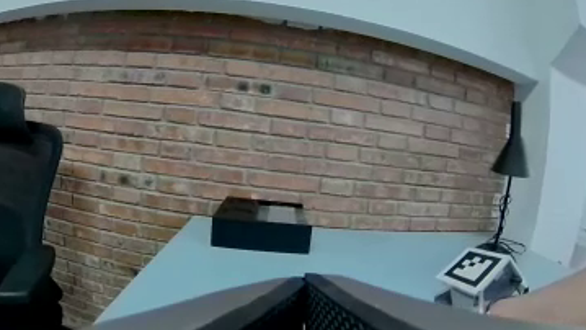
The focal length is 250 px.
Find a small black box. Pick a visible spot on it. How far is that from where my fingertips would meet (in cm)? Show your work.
Where the fingertips would meet: at (319, 269), depth ≈ 11.0 cm
Small black box: at (244, 222), depth ≈ 56.9 cm
Ahead = object depth - fingertip depth = 56.9 - 11.0 = 45.9 cm
Right of the fingertips ≈ -14.7 cm
Down from the fingertips ≈ 10.6 cm
Straight-line distance = √(ahead² + right² + down²) = √(45.9² + (-14.7)² + 10.6²) = 49.3 cm
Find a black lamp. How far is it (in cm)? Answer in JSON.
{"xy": [511, 164], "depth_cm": 57.6}
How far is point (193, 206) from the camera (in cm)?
75.4
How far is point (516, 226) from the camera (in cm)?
78.8
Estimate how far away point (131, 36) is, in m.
0.685
